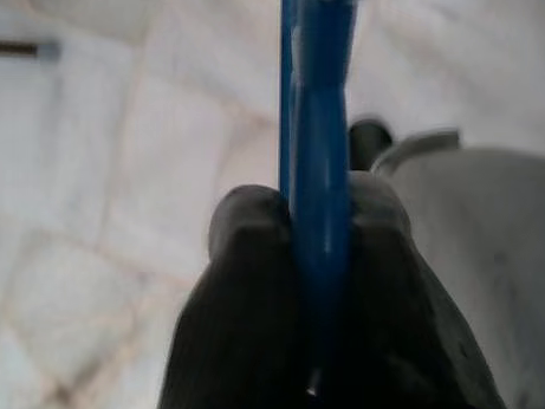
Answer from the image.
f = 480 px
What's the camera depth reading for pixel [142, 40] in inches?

Approximately 24.7 in.

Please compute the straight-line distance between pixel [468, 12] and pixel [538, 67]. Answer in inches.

Approximately 4.4 in.

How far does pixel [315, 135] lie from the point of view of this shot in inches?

Approximately 2.9 in.

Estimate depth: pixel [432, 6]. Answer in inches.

Approximately 23.2 in.

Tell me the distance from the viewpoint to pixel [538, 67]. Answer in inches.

Approximately 23.3 in.

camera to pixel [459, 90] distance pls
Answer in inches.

Approximately 23.6 in.

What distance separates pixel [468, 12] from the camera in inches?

Approximately 23.1 in.

